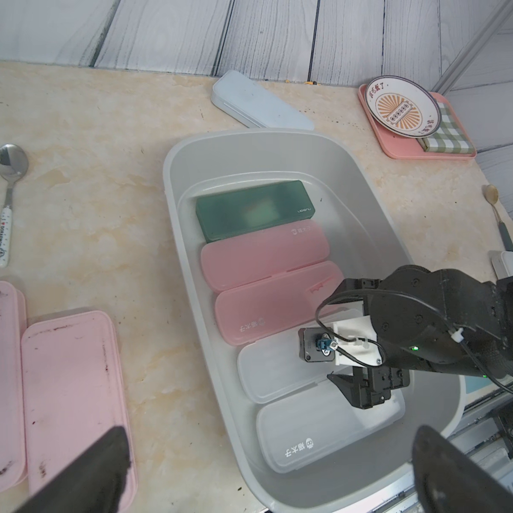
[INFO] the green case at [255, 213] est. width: 7.2 cm.
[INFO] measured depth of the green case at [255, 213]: 45.2 cm.
